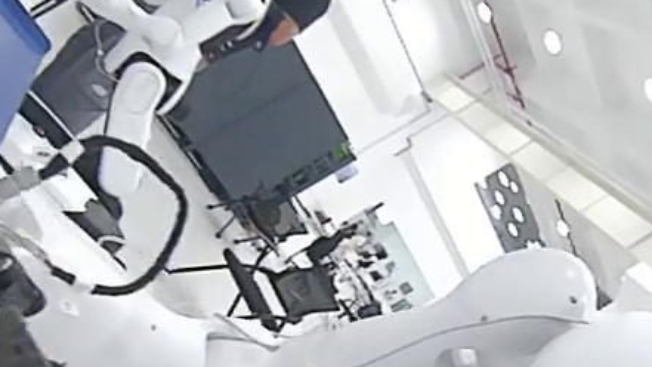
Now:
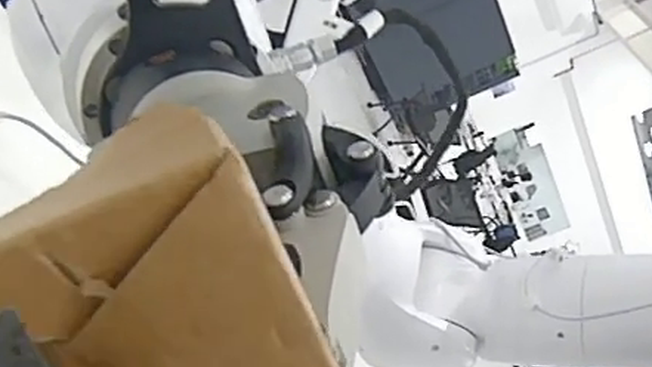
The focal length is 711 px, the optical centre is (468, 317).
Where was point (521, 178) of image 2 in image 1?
[376, 257]
